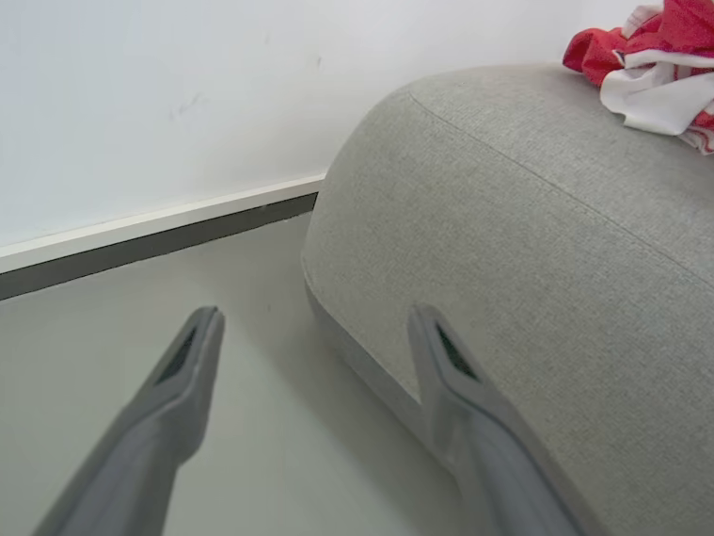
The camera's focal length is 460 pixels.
Q1. Which one is deeper in the image, the grey seat seen at [596, 300] or point [451, 76]? Return JSON.
A1. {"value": "point [451, 76]"}

Q2. Which one is deeper in the image, point [603, 6] or point [350, 464]? Return JSON.
A2. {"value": "point [603, 6]"}

Q3. Which one is deeper in the image, point [180, 381] or point [222, 522]? Return JSON.
A3. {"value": "point [222, 522]"}

Q4. Let me know the depth of point [405, 526]. I need it in centimeters. Return JSON.
A4. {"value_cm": 44.0}

Q5. Point [605, 94] — depth, in centimeters? Return JSON.
A5. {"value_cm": 39.7}

Q6. Point [603, 6] and the grey seat seen at [596, 300]: distance, in centimeters? Return JSON.
A6. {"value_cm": 106.0}

Q7. Let me check the distance from point [405, 526] to point [605, 94]. I need it in centimeters. Return JSON.
A7. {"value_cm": 42.2}

Q8. How far is point [180, 381] located from point [451, 76], in centimeters? Return JSON.
A8. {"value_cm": 40.6}

